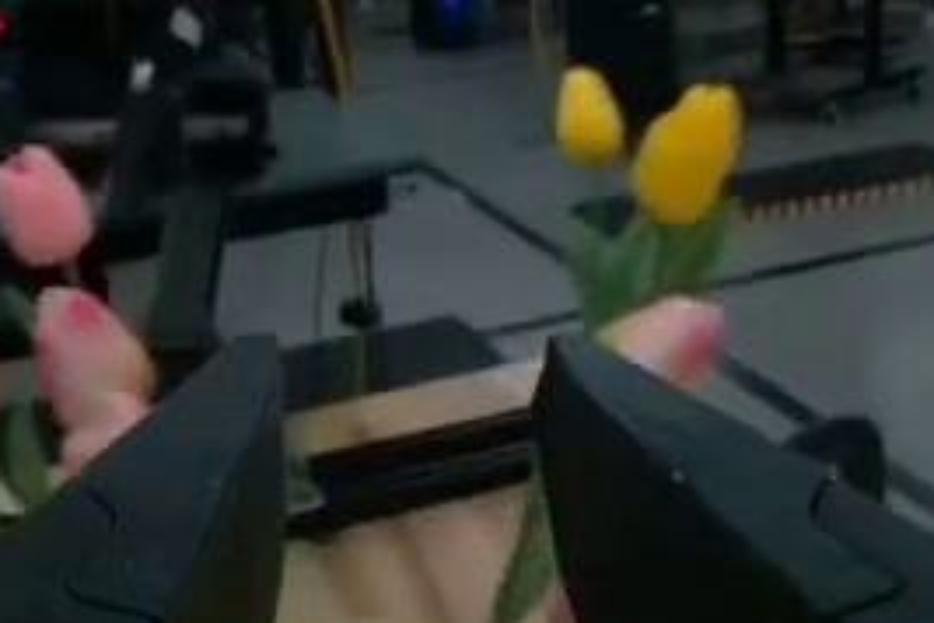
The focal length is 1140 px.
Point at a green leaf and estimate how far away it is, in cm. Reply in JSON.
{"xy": [526, 582], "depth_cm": 37.7}
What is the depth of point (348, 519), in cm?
78.1
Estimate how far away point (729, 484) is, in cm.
7.3
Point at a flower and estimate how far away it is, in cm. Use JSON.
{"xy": [43, 218], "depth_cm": 47.4}
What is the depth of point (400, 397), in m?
0.94
